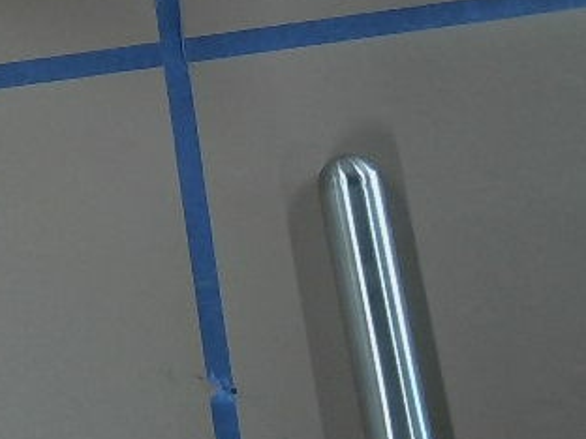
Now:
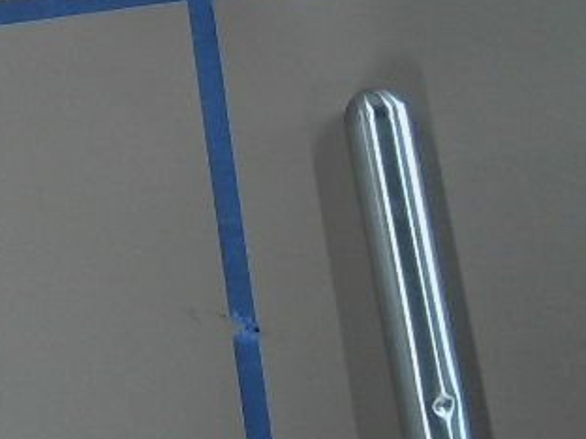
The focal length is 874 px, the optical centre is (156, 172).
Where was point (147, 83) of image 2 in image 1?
[124, 148]
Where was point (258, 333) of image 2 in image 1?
[235, 394]
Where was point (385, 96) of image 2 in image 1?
[358, 164]
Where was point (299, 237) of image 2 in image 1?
[274, 299]
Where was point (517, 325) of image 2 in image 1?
[489, 385]
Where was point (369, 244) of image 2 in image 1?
[342, 308]
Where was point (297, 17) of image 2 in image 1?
[272, 83]
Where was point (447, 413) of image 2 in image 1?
out of view
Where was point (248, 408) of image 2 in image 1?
out of view
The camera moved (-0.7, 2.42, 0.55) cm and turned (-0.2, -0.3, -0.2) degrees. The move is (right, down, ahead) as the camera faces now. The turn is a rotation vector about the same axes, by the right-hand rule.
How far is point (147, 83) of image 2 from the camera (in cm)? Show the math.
In image 1: (124, 148)
Lens distortion: small
Without the rotation = (124, 148) rotated by (0.2, 0.3, 0.2) degrees = (129, 145)
Disparity in y = 145 - 83 = 62 px
Pixels from centre = 145 - 172 = -27 px
Depth = (focal length · move down - pixels from centre · move ahead) / disparity = (874 · 2.42 - (-27) · 0.55) / 62 = (2115.08 - (-14.85)) / 62 = 2129.93 / 62 = 34.4 cm
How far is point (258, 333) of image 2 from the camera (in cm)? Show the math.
In image 1: (235, 394)
Lens distortion: small
Without the rotation = (235, 394) rotated by (0.2, 0.3, 0.2) degrees = (239, 391)
Disparity in y = 391 - 333 = 58 px
Pixels from centre = 391 - 172 = 219 px
Depth = (focal length · move down - pixels from centre · move ahead) / disparity = (874 · 2.42 - 219 · 0.55) / 58 = (2115.08 - 120.45) / 58 = 1994.63 / 58 = 34.4 cm
